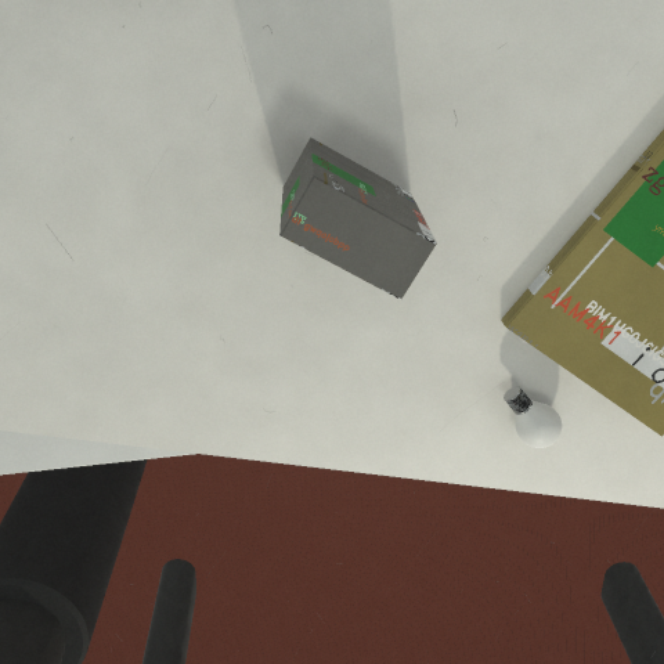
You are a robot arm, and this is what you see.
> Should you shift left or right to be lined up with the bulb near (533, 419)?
right
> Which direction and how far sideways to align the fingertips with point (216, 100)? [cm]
left by 6.1 centimetres
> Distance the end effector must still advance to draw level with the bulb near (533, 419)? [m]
0.309 metres
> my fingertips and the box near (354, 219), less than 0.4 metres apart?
yes
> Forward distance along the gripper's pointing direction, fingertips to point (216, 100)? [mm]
338 millimetres
